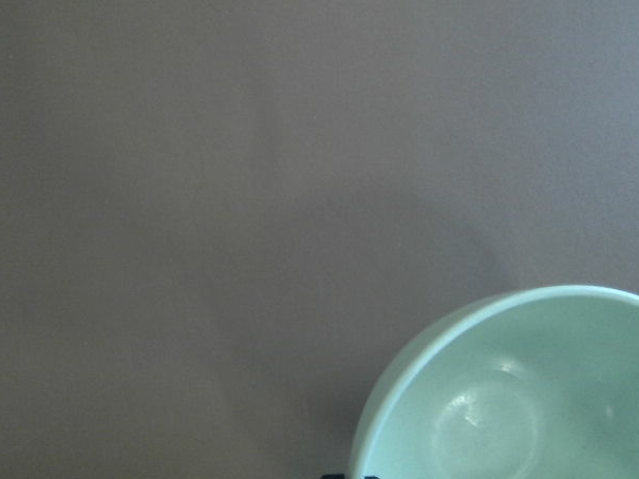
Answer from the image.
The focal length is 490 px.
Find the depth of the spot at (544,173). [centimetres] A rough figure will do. That's 23 cm.
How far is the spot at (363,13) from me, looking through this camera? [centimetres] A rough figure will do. Depth: 21 cm.
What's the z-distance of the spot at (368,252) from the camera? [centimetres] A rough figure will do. Roughly 22 cm from the viewpoint.
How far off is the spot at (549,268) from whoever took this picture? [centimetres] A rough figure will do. That's 23 cm.
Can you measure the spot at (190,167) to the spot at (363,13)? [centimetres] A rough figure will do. That's roughly 10 cm.
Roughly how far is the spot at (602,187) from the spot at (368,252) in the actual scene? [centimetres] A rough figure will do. Around 12 cm.
